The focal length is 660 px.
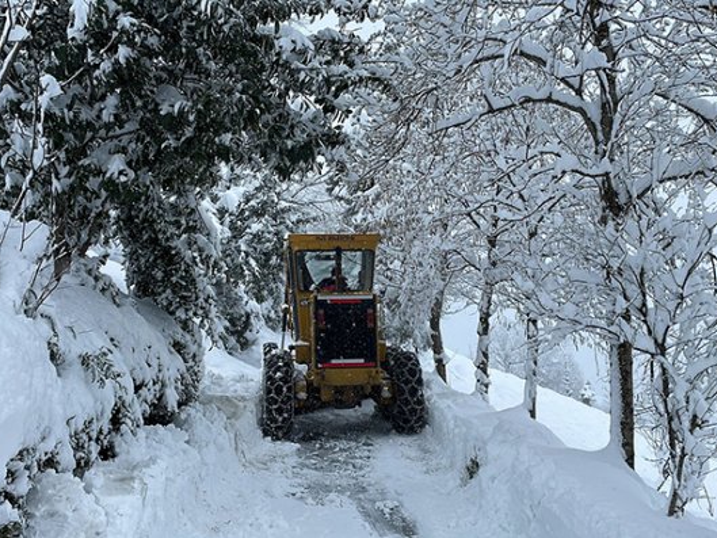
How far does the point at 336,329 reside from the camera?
9.52m

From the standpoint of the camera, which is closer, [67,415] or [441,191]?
[67,415]

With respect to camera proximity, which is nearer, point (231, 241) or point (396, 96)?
point (396, 96)

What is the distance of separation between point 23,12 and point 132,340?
331cm

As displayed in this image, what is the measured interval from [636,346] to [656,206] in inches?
63.9

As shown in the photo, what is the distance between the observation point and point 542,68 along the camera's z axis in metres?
6.80

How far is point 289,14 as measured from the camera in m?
6.71

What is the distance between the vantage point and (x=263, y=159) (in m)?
8.08

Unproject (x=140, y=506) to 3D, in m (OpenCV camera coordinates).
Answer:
(-1.50, 1.63, 4.54)

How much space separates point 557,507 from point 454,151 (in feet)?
27.2

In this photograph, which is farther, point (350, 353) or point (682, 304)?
point (350, 353)

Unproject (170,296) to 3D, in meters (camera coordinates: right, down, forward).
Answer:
(-2.69, 0.39, 9.41)

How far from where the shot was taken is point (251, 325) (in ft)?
78.5

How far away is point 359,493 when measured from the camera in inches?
279

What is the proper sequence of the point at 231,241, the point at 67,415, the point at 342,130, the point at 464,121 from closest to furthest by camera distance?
the point at 67,415 → the point at 464,121 → the point at 342,130 → the point at 231,241

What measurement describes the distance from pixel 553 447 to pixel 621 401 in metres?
0.79

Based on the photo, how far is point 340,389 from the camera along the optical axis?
9655 millimetres

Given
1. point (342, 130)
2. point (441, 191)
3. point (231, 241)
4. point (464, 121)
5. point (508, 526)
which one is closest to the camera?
point (508, 526)

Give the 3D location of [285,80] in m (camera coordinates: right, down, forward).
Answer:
(-0.81, -2.10, 7.35)

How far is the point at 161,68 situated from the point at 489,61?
343 centimetres

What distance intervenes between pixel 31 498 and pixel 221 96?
3.99 metres

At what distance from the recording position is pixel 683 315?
4853 millimetres

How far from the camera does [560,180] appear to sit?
6937 millimetres
